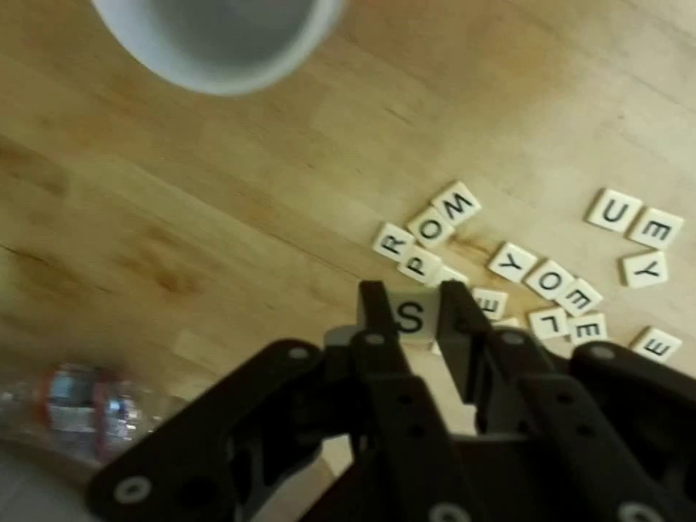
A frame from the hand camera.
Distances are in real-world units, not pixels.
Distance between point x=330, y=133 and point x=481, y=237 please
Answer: 100mm
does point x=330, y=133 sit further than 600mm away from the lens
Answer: No
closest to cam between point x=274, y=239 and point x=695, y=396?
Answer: Point x=695, y=396
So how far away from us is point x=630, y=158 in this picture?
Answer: 268mm
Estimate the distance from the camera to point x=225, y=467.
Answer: 87mm
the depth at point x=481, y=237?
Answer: 296mm
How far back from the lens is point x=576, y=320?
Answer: 309mm
